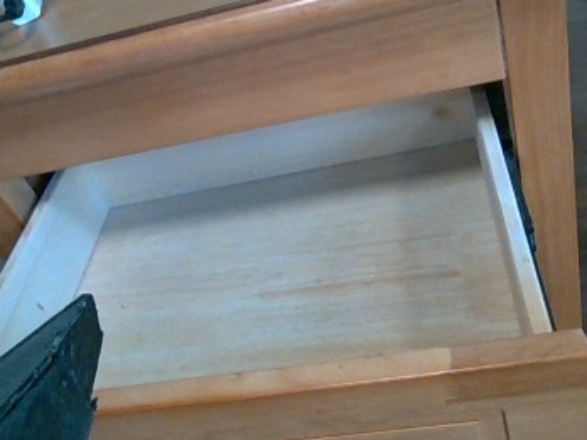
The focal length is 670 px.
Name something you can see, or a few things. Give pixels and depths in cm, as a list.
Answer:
- drawer [324,397]: 29.6 cm

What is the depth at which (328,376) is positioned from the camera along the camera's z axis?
0.295m

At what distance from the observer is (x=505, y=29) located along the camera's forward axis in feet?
1.241

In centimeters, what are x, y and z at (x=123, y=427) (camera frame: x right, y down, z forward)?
(-8.0, 9.7, 32.7)

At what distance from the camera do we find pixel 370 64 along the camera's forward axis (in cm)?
40.3

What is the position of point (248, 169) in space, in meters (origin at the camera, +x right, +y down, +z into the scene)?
(-0.038, -0.044, 0.574)

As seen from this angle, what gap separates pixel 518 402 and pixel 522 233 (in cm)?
10.5

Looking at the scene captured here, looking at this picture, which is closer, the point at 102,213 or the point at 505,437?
the point at 505,437

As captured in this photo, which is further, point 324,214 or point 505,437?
point 324,214

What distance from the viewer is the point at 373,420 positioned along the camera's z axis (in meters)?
0.306

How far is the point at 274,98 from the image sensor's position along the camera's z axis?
0.426 m

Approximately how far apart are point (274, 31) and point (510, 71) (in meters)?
0.145

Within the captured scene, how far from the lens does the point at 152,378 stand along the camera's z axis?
0.462m

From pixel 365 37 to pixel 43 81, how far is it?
202 millimetres

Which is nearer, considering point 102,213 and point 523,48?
point 523,48

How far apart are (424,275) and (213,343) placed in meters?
0.150

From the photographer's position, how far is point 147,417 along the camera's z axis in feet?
1.047

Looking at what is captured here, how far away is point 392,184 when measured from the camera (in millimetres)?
523
